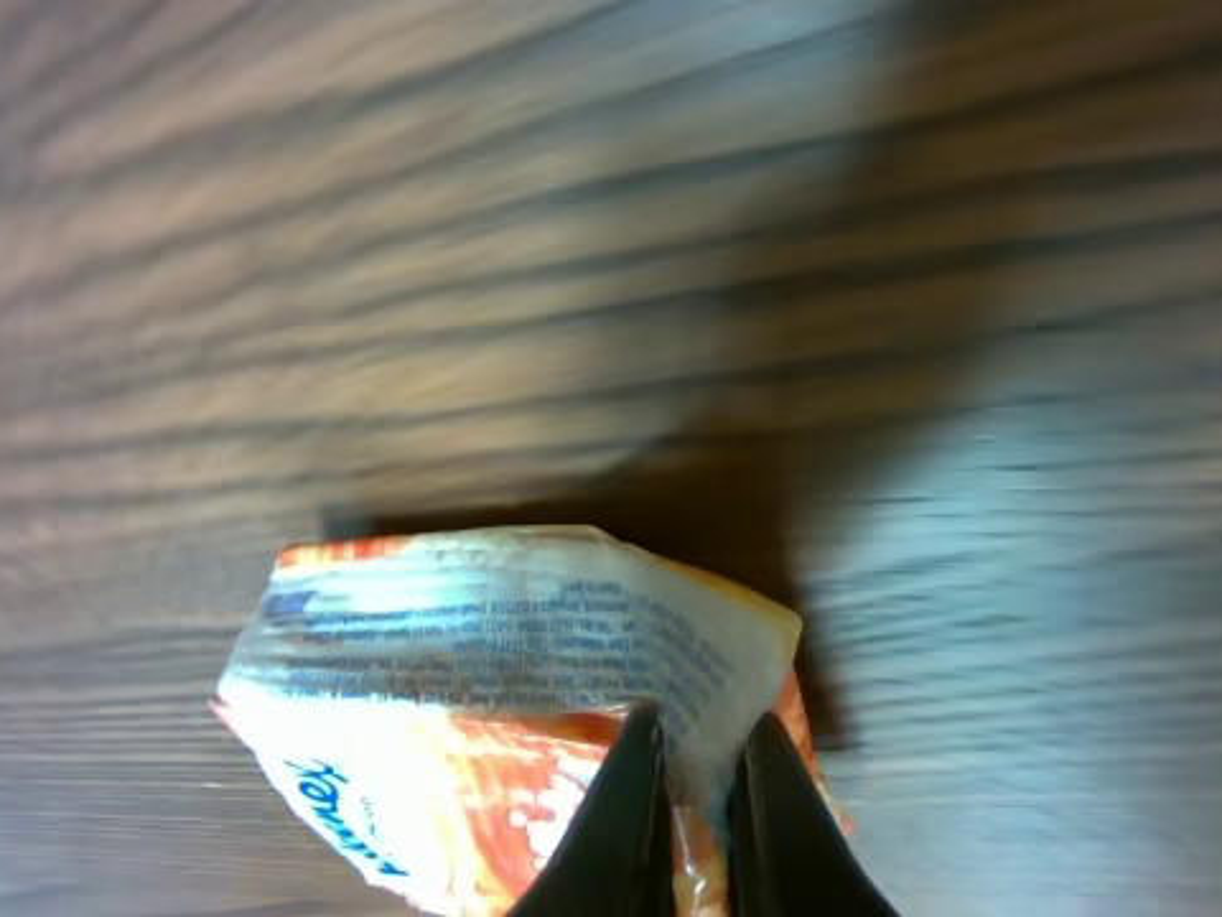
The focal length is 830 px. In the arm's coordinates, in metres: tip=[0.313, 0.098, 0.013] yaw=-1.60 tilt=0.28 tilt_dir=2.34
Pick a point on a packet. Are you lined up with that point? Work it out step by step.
Packet: at (446, 658)
Going straight down, the gripper lands at: (701, 758)
Gap right in the picture ~ -0.032 m
Gap up in the picture ~ 0.006 m
Picture right, in the arm's axes = (cos(yaw), sin(yaw)) = (cos(-1.60), sin(-1.60)) = (-0.029, -1.000)
Picture up, in the arm's axes = (-sin(yaw), cos(yaw)) = (1.000, -0.029)
Move = gap right * picture right + gap up * picture up = -0.032 * (-0.029, -1.000) + 0.006 * (1.000, -0.029) = (0.007, 0.032) m
Target = tip + move = (0.313, 0.098) + (0.007, 0.032) = (0.320, 0.130) m
Distance to move = sqrt(0.007**2 + 0.032**2) = 0.033 m
Lined up (within 0.02 m)? 0.033 >= 0.02, so no
